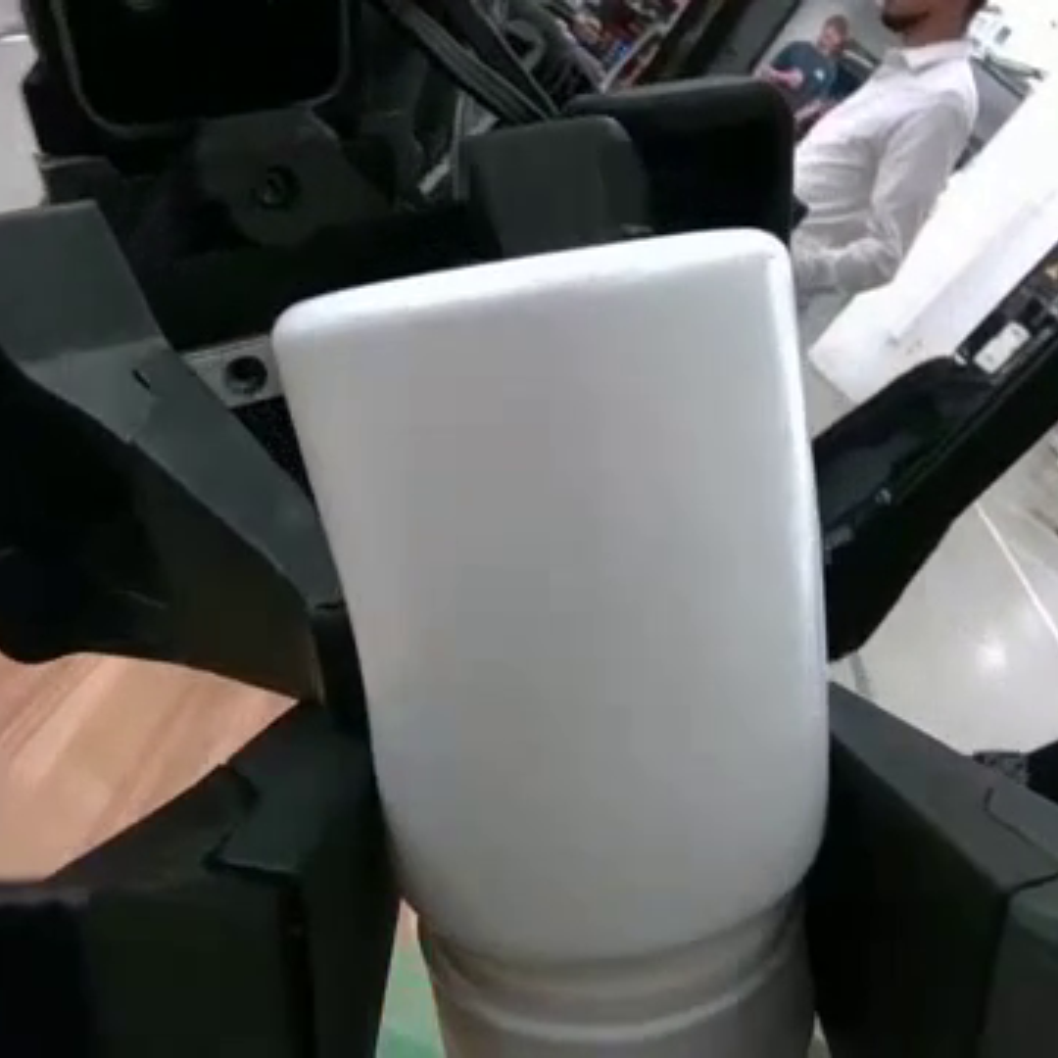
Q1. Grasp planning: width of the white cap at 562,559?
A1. 3.8 cm

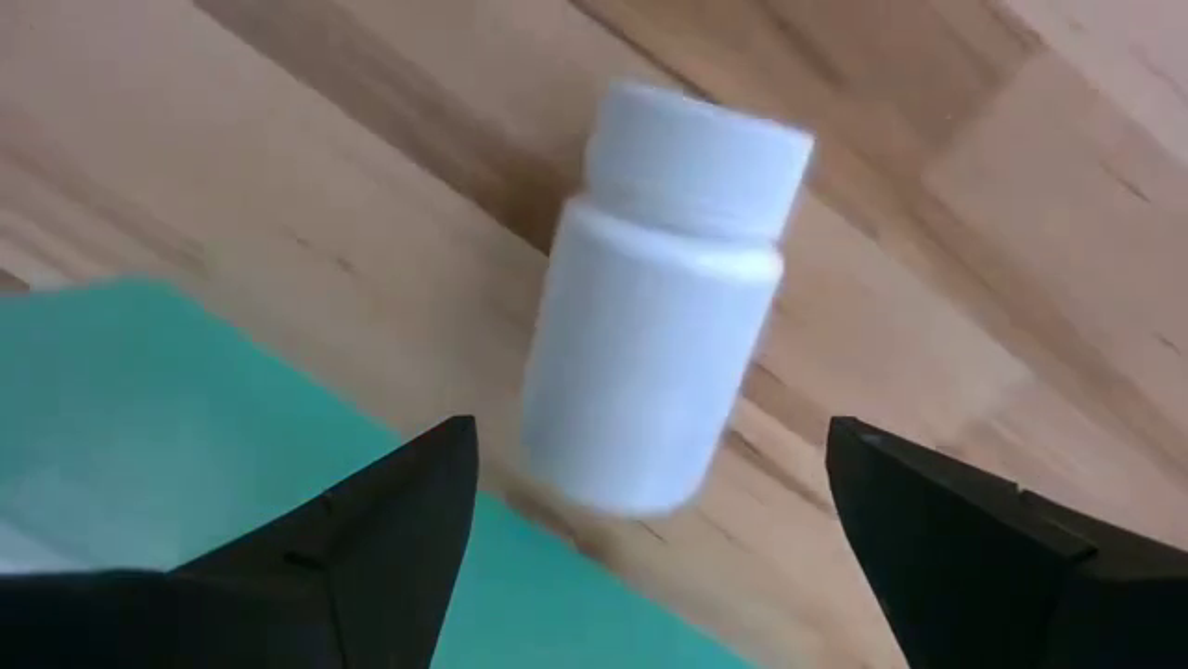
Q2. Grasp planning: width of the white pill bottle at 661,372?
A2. 3.9 cm

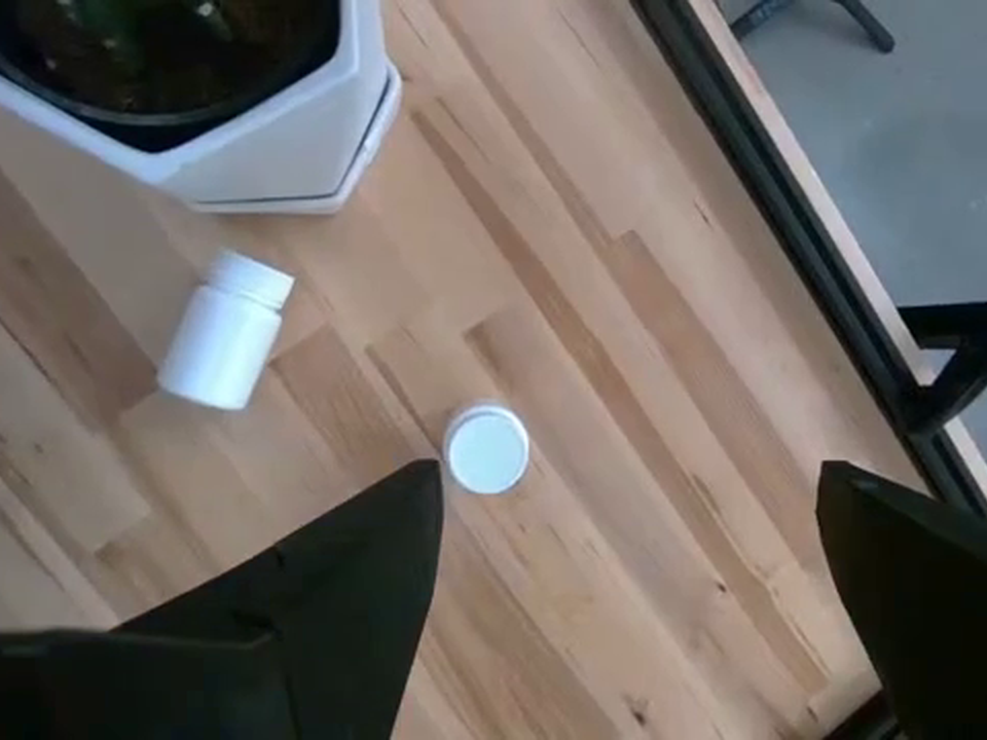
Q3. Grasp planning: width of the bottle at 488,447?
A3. 3.8 cm

